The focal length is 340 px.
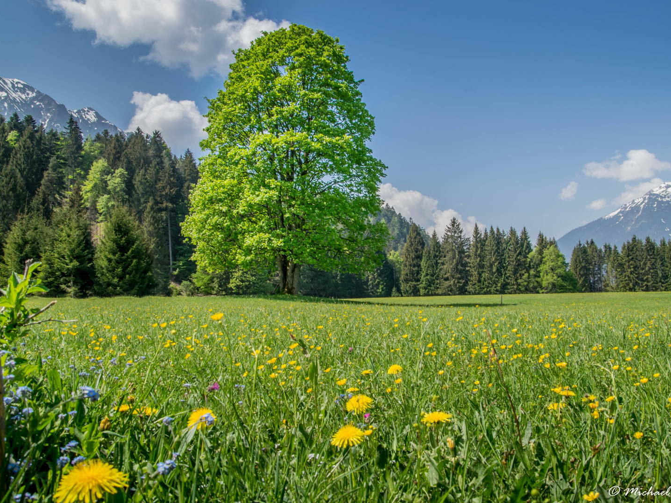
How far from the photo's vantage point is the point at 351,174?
17.5 m

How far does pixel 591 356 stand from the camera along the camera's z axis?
302cm

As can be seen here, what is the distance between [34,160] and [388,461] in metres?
72.1

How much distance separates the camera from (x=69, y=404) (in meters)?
1.34

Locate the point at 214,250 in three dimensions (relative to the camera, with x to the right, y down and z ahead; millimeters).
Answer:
(-6260, -71, 18214)

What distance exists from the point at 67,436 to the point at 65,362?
1792mm

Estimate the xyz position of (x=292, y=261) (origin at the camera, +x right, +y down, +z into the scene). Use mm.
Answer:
(-2320, 543, 19095)

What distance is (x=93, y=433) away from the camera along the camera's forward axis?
1.15m

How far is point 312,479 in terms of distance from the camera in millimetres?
1117

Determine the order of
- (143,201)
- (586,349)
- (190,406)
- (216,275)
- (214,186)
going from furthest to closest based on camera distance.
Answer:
(143,201) → (216,275) → (214,186) → (586,349) → (190,406)

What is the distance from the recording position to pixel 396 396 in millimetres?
1951

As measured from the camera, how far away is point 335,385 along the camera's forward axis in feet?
6.98

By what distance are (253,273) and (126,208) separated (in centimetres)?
2099

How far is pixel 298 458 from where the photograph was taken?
1.29 metres

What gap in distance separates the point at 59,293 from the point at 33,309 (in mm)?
31430

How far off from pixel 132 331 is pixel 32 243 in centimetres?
3564

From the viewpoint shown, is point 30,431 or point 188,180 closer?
point 30,431

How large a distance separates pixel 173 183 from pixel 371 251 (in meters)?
50.6

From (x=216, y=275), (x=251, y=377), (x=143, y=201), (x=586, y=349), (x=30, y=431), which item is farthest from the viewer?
(x=143, y=201)

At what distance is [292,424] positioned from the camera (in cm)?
161

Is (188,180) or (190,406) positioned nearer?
(190,406)

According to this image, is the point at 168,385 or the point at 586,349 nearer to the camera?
the point at 168,385

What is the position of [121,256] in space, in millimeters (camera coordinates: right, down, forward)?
(-15864, 349, 26366)
